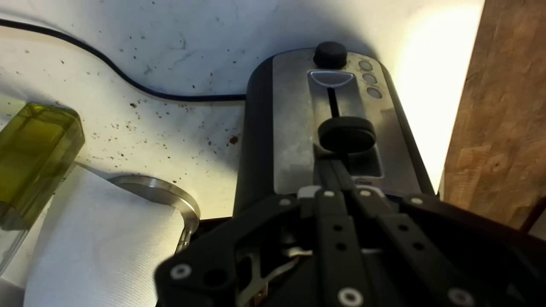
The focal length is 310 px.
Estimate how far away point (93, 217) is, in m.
0.414
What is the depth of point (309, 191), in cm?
14.7
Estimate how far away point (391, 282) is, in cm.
8.5
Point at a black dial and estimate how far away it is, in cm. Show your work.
Pixel: (330, 55)
Edge pixels: (314, 55), (347, 55)
Span in the image = 347 - 314 = 33 px
Actual span ≈ 2.8 cm
Distance from the camera = focal length * actual span / span in the image = 310 * 2.8 / 33 = 26.3 cm
